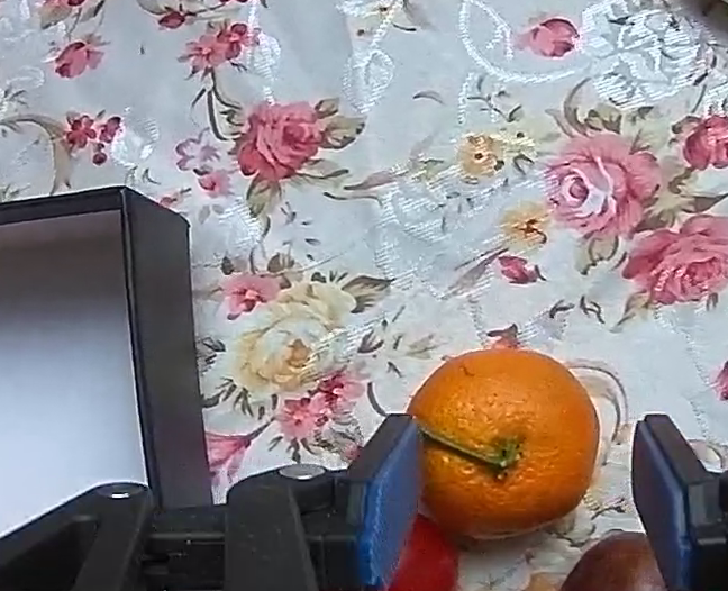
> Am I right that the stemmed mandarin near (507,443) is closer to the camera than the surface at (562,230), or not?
Yes.
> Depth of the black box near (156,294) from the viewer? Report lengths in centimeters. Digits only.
17.5
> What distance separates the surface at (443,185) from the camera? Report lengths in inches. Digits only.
8.0
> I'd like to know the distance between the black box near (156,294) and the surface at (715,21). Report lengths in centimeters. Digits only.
15.7
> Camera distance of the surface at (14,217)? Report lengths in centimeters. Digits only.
17.5
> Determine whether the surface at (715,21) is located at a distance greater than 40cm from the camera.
No.
